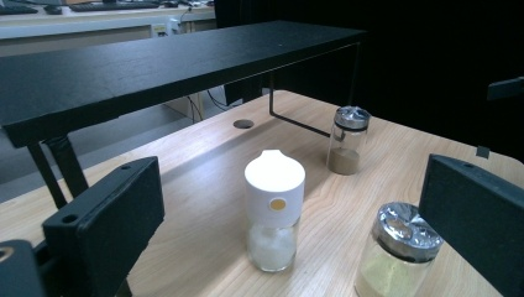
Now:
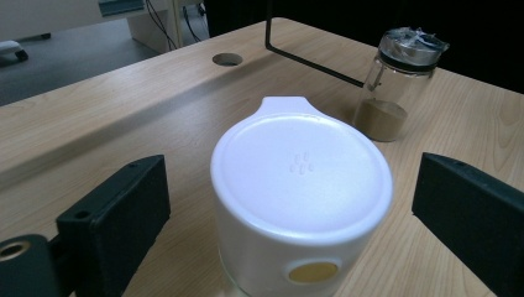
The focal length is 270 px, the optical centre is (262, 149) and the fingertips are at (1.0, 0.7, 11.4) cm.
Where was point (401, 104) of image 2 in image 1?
[357, 150]
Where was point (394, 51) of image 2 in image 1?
[341, 121]
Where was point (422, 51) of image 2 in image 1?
[356, 121]
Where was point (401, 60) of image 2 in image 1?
[345, 126]
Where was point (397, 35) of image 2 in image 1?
[342, 111]
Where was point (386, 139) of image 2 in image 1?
[347, 173]
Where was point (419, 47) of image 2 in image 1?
[355, 118]
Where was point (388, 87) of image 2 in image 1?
[350, 139]
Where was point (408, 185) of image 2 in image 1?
[358, 199]
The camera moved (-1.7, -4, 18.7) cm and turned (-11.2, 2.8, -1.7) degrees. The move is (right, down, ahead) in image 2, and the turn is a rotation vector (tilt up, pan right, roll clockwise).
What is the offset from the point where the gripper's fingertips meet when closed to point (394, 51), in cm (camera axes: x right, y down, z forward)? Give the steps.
Match in image 1: (341, 121)
Lens distortion: small
Corrected for the turn = (341, 121) rotated by (11.2, -2.8, 1.7) degrees = (331, 69)
Shift in x = 331 − 394 = -63 px
Pixels from centre = 331 − 262 = 69 px
Depth = (focal length × move right − pixels from centre × move ahead) / shift = (270 × (-1.7) − 69 × 18.7) / (-63) = (-459 − 1290.3) / (-63) = -1749.3 / (-63) = 27.8 cm
Right of the camera ≈ 13.8 cm
Down from the camera ≈ -10.2 cm
From the fingertips = (right, down, depth) − fingertips = (13.8, -10.2, 27.8) − (1.0, 0.7, 11.4) = (12.8, -10.9, 16.4) cm
Between the fingers? no
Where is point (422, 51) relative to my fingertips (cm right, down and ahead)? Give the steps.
Match in image 1: (356, 121)
Lens distortion: small
Corrected for the turn = (356, 121) rotated by (11.2, -2.8, 1.7) degrees = (346, 69)
Shift in x = 346 − 422 = -76 px
Pixels from centre = 346 − 262 = 84 px
Depth = (focal length × move right − pixels from centre × move ahead) / shift = (270 × (-1.7) − 84 × 18.7) / (-76) = (-459 − 1570.8) / (-76) = -2029.8 / (-76) = 26.7 cm
Right of the camera ≈ 16.0 cm
Down from the camera ≈ -9.8 cm
From the fingertips = (right, down, depth) − fingertips = (16.0, -9.8, 26.7) − (1.0, 0.7, 11.4) = (15.0, -10.5, 15.3) cm
Between the fingers? no
